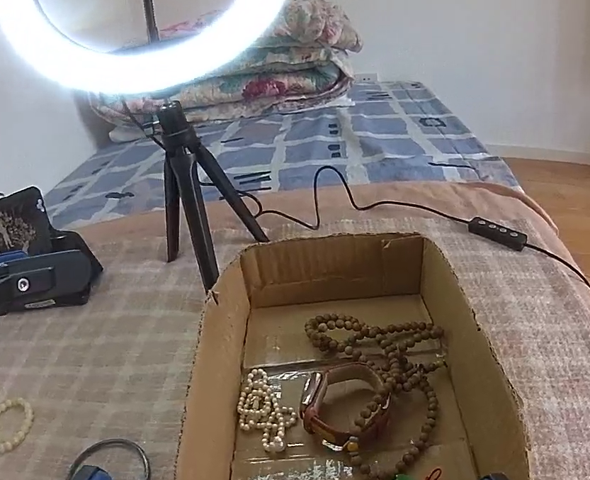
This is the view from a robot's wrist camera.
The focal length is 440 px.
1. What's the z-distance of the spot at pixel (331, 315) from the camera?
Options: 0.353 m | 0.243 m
0.353 m
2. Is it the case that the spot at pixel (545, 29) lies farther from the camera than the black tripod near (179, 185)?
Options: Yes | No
Yes
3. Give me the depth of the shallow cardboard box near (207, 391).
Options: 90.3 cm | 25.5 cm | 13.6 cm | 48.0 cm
25.5 cm
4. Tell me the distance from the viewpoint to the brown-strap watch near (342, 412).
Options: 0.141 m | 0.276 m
0.276 m
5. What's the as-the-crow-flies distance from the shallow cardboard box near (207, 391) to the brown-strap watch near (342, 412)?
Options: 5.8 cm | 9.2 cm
9.2 cm
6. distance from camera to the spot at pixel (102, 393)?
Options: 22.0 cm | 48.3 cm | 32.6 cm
32.6 cm
